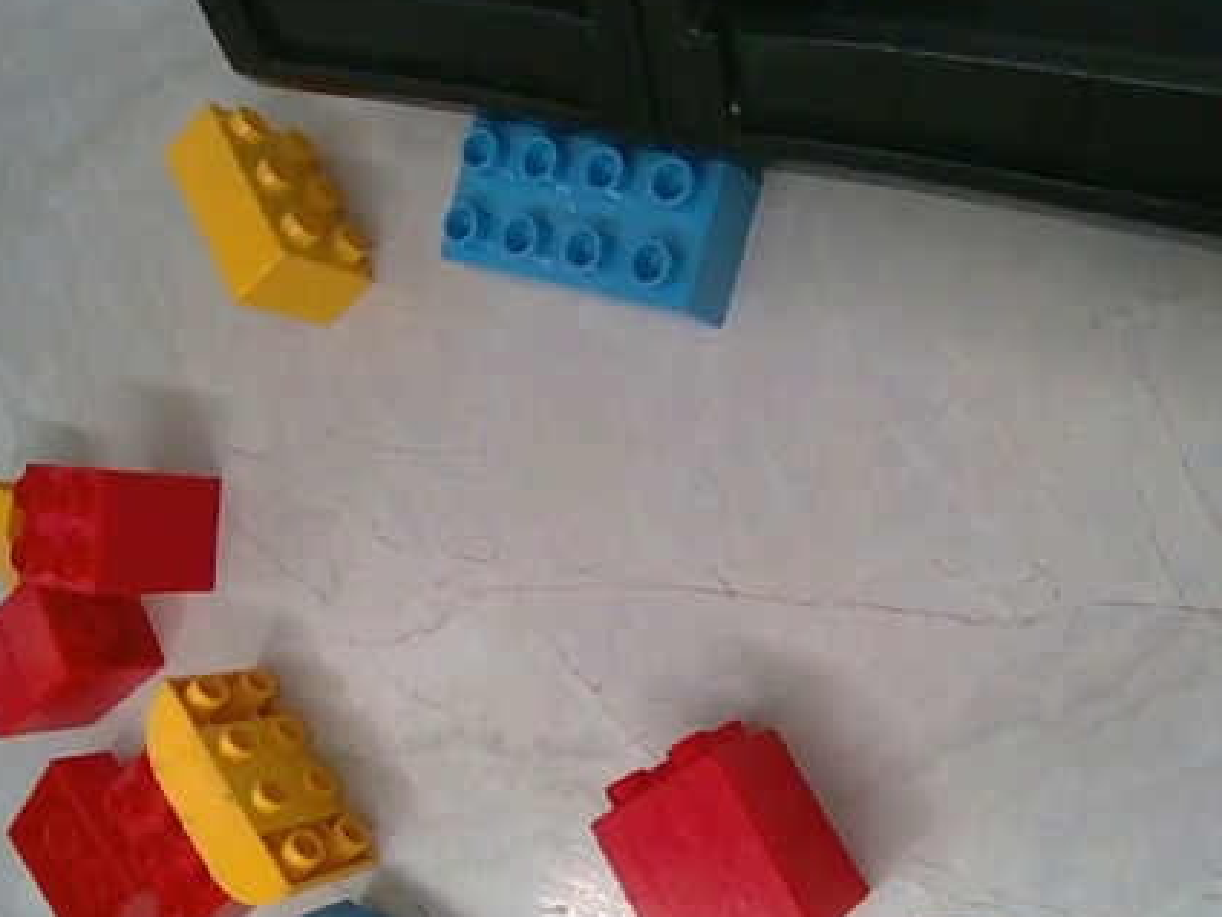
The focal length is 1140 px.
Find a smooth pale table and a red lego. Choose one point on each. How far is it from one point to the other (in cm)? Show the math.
Smooth pale table: at (1087, 532), depth ≈ 20.6 cm
Red lego: at (727, 855), depth ≈ 20.6 cm
Difference in the image plane ≈ 8.8 cm
Depth difference = 20.6 - 20.6 = 0.0 cm
Total distance = sqrt(difference in the image plane^2 + depth difference^2) = sqrt(8.8^2 + 0.0^2) = 8.8 cm
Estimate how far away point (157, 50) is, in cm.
32.6
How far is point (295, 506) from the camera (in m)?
0.300
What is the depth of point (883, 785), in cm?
22.4
